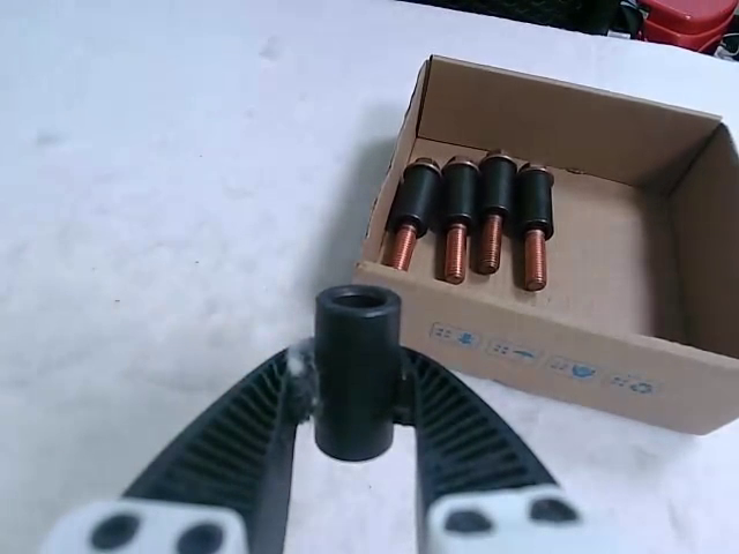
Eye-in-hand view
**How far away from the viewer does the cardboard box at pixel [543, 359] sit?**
186 millimetres

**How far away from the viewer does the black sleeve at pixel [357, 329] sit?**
115 millimetres

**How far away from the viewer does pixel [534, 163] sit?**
277 millimetres

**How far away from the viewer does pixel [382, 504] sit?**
181 millimetres

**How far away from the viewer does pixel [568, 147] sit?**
266 millimetres

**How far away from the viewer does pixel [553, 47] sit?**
345 millimetres

